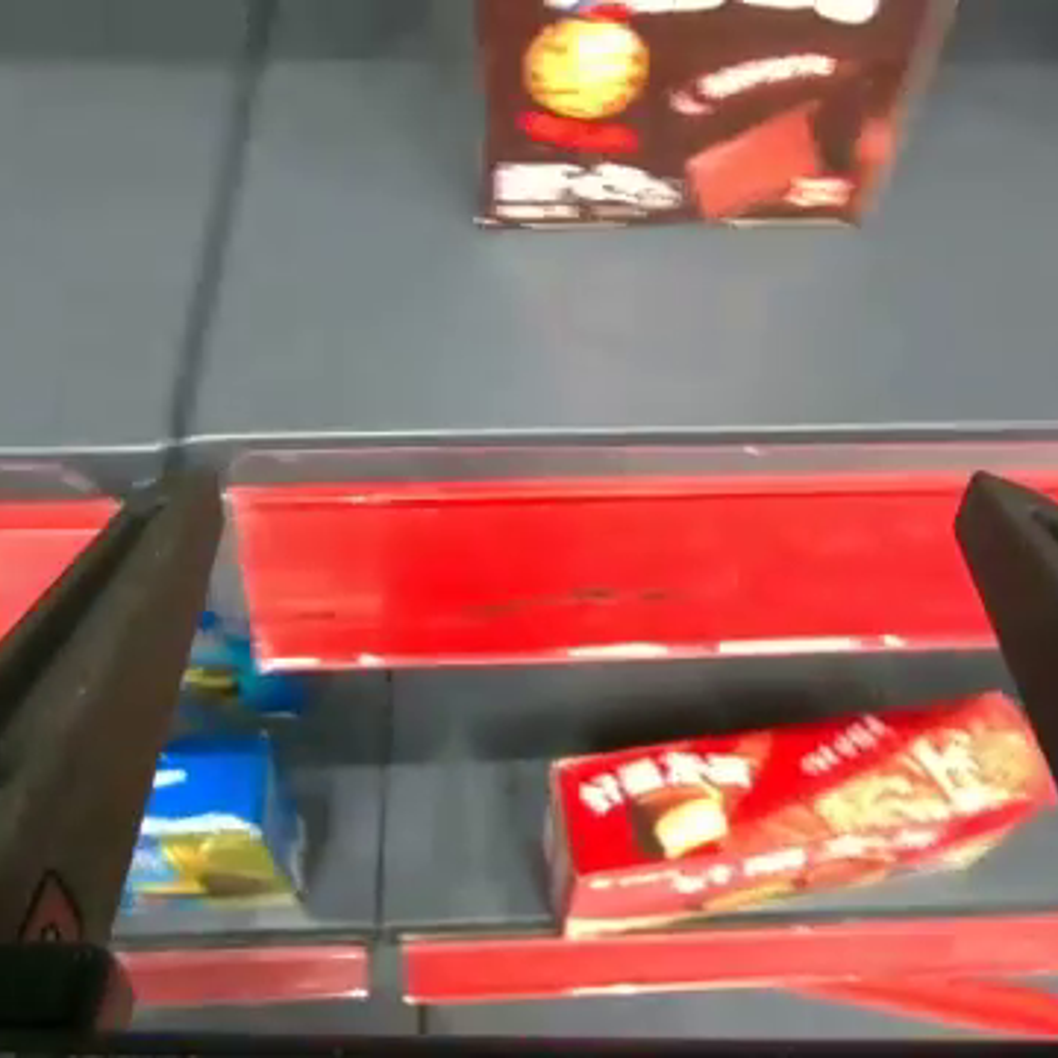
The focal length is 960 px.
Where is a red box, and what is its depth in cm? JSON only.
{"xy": [797, 809], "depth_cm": 44.7}
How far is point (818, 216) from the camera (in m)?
0.217
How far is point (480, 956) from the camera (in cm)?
51.0
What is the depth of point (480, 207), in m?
0.211
